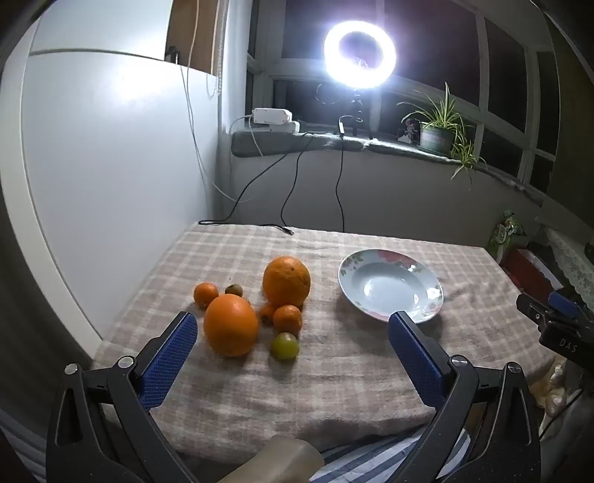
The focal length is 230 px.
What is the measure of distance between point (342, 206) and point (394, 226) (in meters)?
0.215

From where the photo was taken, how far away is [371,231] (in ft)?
2.609

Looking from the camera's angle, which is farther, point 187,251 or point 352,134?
point 352,134

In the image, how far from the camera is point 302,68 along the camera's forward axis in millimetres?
1065

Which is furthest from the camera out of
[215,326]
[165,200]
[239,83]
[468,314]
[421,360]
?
[239,83]

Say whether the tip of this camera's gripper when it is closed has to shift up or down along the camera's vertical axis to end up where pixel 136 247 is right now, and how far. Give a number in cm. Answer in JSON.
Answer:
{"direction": "up", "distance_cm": 3.5}

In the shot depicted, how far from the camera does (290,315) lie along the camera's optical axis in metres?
0.267

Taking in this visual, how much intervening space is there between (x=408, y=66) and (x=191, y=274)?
1639mm

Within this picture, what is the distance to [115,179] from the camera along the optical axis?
0.856 ft

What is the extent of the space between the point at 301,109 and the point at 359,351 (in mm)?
1421

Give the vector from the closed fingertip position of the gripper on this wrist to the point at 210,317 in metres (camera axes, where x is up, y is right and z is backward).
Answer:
(-0.041, -0.091, -0.101)

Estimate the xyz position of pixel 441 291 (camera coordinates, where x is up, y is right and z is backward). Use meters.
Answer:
(-0.071, 0.237, -0.305)

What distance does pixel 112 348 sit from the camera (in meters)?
0.216

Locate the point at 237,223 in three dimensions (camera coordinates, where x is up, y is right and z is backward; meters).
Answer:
(0.088, -0.201, -0.802)

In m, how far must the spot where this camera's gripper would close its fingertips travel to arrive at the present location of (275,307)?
0.174

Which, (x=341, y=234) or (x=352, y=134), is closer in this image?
(x=341, y=234)

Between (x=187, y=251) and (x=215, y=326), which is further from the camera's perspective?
(x=187, y=251)

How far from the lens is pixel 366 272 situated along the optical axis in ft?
1.232

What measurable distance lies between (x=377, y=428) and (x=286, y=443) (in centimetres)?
9.3

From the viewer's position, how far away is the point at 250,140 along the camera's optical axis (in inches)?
25.68

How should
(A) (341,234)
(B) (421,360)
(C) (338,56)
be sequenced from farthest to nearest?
1. (C) (338,56)
2. (A) (341,234)
3. (B) (421,360)

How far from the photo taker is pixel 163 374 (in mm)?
67

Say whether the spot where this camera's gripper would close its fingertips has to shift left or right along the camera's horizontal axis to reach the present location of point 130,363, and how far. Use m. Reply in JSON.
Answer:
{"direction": "left", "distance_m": 0.059}

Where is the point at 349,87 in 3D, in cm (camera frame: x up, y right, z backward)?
(59.1, 21.0, -67.6)

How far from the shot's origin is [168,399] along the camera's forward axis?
0.181 meters

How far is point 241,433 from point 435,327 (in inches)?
11.64

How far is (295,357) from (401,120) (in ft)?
4.867
